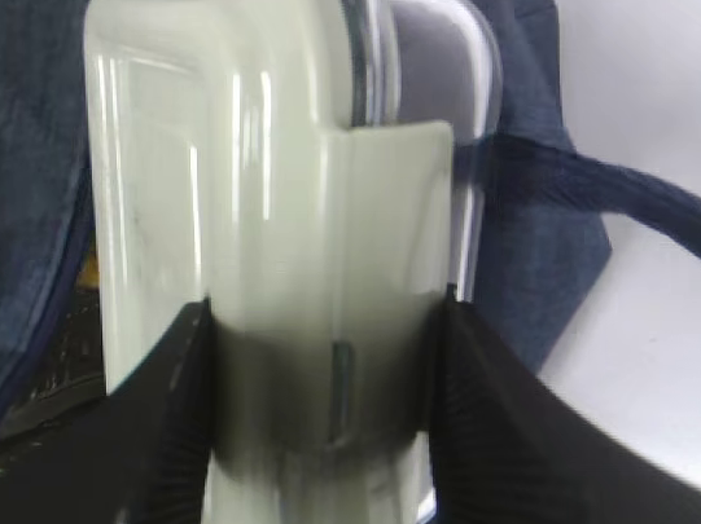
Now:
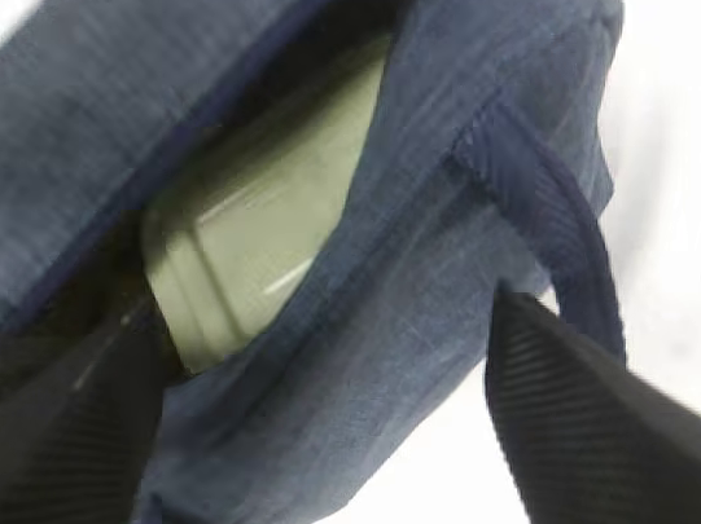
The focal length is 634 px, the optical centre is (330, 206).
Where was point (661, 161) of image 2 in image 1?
out of view
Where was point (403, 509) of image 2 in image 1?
out of view
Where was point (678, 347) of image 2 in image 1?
out of view
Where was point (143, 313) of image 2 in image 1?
on the gripper
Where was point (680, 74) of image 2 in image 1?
out of view
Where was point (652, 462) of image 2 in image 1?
on the gripper
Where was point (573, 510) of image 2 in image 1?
on the gripper
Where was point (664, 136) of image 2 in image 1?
out of view
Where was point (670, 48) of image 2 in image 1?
out of view
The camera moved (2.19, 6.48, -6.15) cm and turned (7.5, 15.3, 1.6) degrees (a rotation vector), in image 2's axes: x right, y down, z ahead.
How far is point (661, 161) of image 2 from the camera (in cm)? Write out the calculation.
In image 1: out of view, so can't triangulate
Depth ~ 29.7 cm
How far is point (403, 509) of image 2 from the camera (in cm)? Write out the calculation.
In image 1: out of view, so can't triangulate
Depth ~ 28.9 cm
